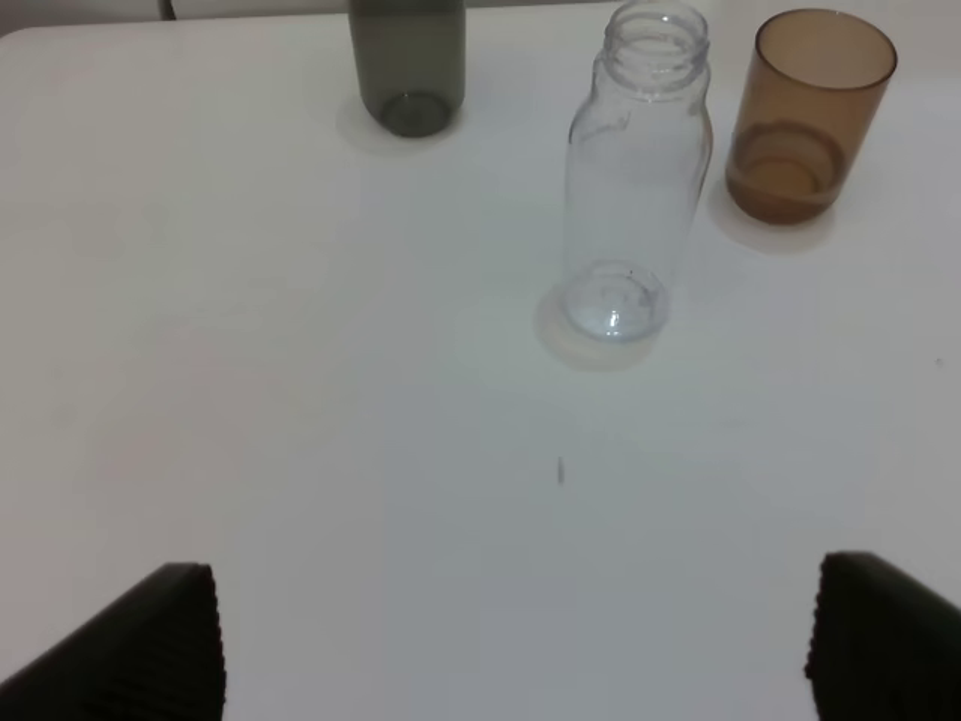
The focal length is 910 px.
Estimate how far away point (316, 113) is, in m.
0.560
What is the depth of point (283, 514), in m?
0.383
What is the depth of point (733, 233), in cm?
49.9
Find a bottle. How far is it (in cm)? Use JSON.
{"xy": [641, 138], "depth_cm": 35.7}
